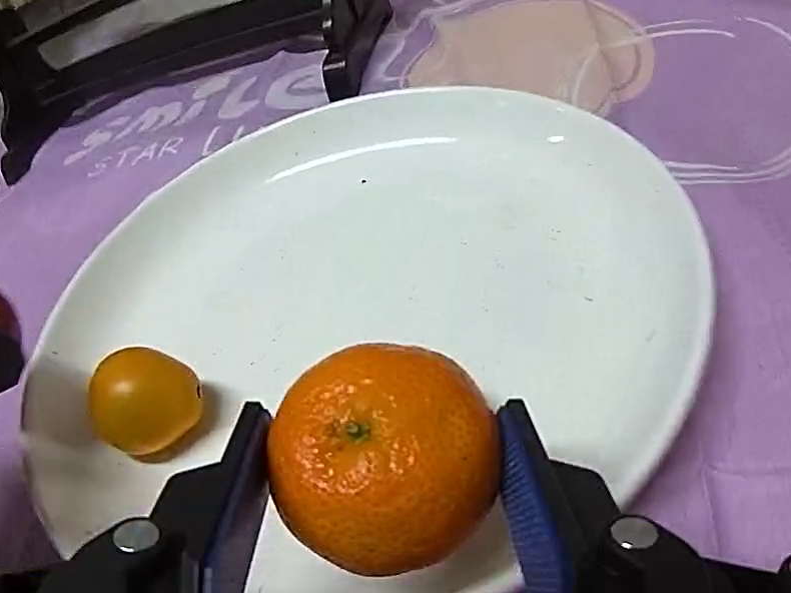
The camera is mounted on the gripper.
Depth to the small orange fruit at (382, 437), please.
9.8 cm.
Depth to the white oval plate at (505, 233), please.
24.4 cm.
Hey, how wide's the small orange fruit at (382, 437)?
4.0 cm.
